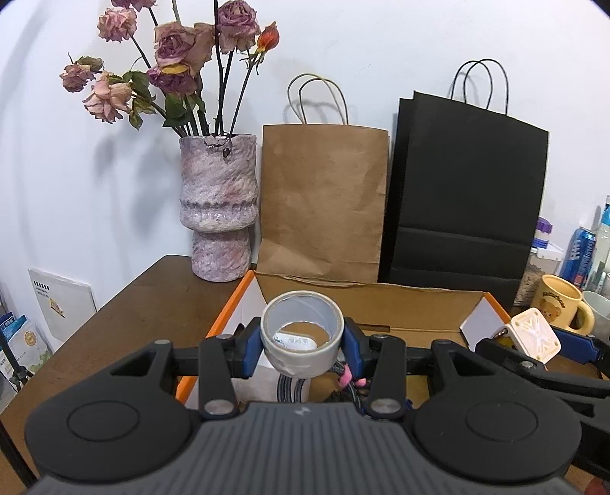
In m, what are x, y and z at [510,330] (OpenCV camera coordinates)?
(0.126, 0.047, 0.136)

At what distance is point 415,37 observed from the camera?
1.217 feet

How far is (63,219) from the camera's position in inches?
23.94

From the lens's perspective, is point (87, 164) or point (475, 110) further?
point (87, 164)

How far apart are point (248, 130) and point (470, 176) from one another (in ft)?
1.254

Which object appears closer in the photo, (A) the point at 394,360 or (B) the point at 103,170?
(A) the point at 394,360

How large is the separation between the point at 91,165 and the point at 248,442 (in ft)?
2.489

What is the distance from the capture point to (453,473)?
0.036 meters

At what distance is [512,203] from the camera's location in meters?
0.354

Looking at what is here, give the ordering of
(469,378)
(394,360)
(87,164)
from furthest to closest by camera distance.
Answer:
1. (87,164)
2. (394,360)
3. (469,378)

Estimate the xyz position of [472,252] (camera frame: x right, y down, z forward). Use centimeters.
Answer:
(26.7, -0.3, 39.4)

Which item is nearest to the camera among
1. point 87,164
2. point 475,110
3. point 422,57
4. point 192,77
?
point 192,77

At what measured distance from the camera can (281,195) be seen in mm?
463

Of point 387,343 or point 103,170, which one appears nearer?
point 387,343

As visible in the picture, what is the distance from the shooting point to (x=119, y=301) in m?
0.386

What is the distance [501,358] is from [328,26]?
539 millimetres

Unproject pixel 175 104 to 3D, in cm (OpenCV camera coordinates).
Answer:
(-19.7, -23.1, 36.2)

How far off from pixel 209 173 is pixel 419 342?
37.9cm

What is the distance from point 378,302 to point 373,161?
0.715 feet

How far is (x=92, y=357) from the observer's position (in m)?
0.267

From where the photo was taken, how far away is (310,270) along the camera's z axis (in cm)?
47.2

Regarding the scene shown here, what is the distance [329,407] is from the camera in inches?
2.36

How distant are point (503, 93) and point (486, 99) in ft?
0.161
